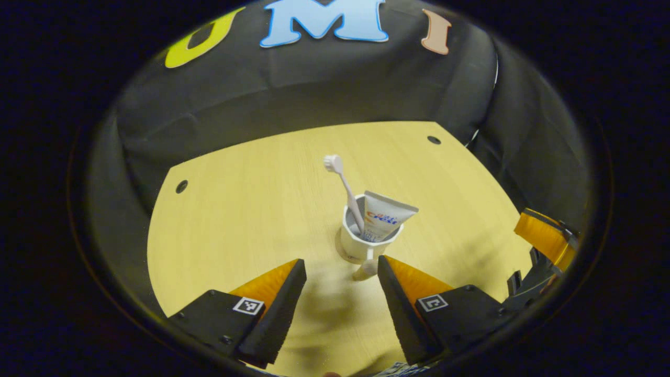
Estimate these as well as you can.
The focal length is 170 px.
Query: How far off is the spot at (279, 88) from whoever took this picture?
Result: Looks like 39 centimetres.
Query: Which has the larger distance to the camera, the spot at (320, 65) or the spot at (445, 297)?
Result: The spot at (320, 65) sits farther back.
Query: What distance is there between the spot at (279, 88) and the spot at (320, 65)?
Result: Around 14 centimetres, point to point.
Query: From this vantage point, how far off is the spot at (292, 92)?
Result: 41 centimetres or so.
